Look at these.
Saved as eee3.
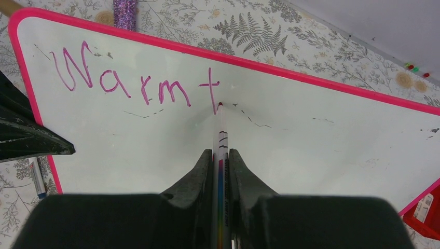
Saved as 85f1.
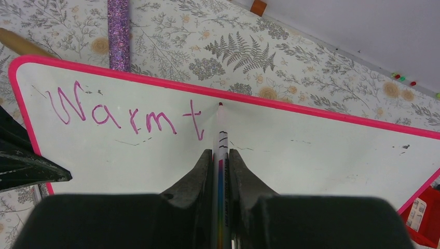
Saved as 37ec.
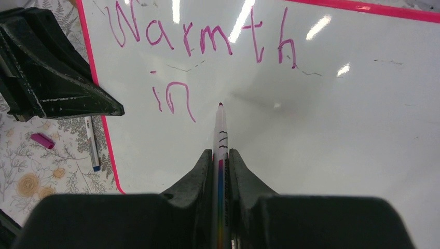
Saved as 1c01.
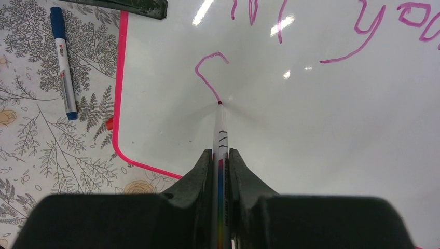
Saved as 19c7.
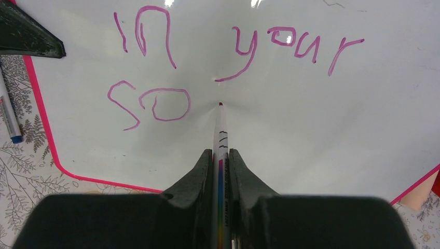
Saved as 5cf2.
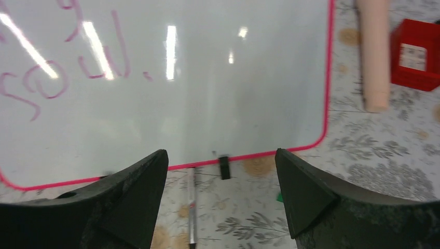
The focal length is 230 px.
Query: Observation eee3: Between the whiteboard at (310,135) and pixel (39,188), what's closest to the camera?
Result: The whiteboard at (310,135)
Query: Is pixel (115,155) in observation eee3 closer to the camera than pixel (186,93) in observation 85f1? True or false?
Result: False
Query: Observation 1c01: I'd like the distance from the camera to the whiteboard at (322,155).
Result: 0.214m
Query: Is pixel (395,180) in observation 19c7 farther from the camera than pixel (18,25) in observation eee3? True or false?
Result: True
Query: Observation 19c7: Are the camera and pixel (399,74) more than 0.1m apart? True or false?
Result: True
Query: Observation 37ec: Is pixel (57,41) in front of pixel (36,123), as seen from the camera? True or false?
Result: True
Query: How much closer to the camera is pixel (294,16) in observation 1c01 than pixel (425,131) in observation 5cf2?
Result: 0.155m
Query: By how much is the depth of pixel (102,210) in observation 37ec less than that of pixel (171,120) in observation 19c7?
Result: 0.180m
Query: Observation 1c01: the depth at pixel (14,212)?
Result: 0.235m
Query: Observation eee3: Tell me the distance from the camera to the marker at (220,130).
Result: 0.162m
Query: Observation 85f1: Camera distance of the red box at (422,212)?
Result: 0.429m
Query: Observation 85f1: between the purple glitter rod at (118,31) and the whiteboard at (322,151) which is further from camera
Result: The purple glitter rod
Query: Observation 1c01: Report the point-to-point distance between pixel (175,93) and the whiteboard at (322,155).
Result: 0.149m
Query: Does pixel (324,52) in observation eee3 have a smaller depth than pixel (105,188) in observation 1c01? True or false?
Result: False
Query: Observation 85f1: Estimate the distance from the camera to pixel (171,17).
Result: 0.494m
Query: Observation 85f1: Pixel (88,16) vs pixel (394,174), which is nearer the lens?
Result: Pixel (394,174)
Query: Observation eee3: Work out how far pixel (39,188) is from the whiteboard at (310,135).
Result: 0.402m
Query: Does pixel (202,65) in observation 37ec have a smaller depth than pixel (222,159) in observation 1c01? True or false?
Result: False
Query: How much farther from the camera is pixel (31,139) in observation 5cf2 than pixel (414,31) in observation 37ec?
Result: 0.108m
